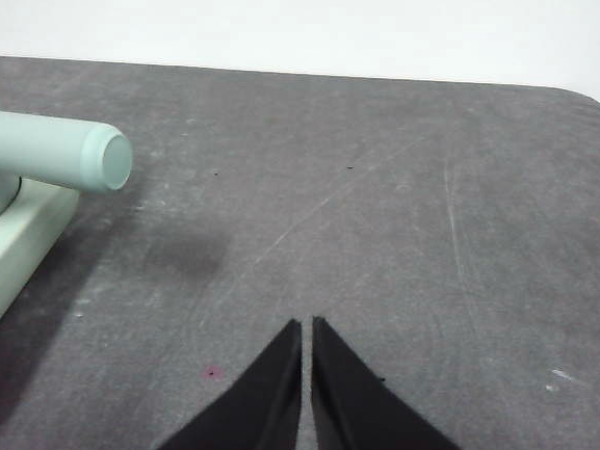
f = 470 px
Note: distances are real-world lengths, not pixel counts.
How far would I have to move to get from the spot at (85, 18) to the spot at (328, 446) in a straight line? approximately 0.710 m
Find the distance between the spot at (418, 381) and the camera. approximately 0.251 m
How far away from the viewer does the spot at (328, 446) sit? approximately 0.098 m
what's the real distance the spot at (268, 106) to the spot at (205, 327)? approximately 0.361 m
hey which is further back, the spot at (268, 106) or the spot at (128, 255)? the spot at (268, 106)
